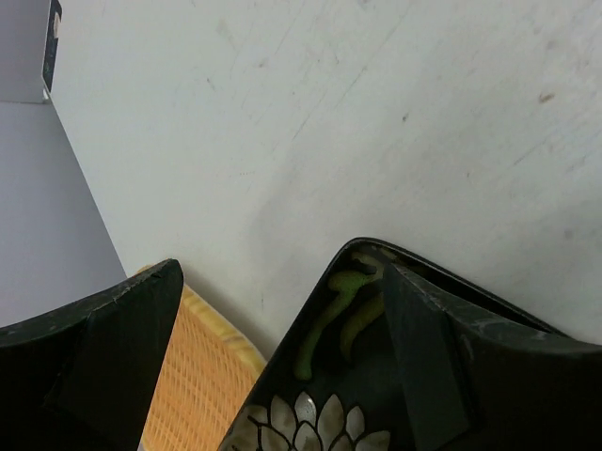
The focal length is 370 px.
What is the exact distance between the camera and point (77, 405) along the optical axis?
0.081m

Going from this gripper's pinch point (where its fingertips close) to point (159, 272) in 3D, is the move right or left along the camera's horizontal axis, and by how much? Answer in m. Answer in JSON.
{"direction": "left", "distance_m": 0.042}

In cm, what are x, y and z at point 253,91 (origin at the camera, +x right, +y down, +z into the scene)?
(-2.2, -7.6, 20.3)

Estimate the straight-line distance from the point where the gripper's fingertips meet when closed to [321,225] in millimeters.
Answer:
44

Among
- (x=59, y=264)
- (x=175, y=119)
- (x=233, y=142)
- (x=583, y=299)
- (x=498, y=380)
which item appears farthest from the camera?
(x=59, y=264)

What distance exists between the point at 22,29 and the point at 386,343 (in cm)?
54.0

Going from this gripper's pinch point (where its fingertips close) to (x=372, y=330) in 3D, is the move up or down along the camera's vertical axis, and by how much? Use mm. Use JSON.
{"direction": "down", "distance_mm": 26}

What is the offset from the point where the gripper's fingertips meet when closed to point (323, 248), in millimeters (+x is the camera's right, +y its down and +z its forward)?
(20, -7, 36)

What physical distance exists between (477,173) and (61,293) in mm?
403

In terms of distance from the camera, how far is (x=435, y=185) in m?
0.142

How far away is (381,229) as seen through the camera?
0.529ft

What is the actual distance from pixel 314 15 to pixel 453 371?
0.158 meters

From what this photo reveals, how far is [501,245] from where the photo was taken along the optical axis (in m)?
0.129

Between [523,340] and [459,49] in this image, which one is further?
[459,49]

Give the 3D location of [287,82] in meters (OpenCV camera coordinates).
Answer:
(-0.003, -0.074, 0.185)

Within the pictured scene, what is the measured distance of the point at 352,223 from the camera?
0.171 m

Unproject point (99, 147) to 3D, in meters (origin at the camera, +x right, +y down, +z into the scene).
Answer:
(-0.195, -0.081, 0.367)

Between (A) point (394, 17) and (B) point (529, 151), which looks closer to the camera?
(B) point (529, 151)

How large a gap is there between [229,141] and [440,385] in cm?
17.9

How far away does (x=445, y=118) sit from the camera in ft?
0.445

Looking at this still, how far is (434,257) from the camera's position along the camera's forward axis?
0.147 m

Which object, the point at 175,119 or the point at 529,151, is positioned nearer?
the point at 529,151

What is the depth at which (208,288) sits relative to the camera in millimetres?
265

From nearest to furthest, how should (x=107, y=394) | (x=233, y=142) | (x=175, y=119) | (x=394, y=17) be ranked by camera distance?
(x=107, y=394)
(x=394, y=17)
(x=233, y=142)
(x=175, y=119)

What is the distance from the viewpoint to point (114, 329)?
97 millimetres

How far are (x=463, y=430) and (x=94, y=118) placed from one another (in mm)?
402

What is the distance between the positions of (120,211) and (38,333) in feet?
0.991
